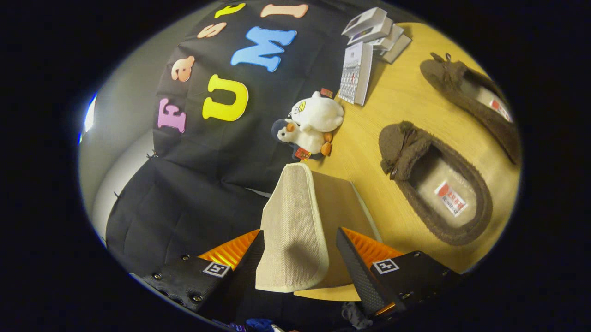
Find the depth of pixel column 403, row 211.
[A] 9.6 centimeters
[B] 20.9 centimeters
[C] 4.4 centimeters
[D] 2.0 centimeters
[B]
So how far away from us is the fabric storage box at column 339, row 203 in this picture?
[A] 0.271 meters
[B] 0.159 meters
[A]
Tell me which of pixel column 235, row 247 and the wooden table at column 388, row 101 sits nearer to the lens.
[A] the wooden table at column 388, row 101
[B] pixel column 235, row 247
[B]
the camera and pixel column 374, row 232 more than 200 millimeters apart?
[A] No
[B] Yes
[B]
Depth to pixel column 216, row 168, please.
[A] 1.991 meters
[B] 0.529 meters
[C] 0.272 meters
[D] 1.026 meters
[D]
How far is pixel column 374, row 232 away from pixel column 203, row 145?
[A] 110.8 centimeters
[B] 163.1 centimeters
[A]
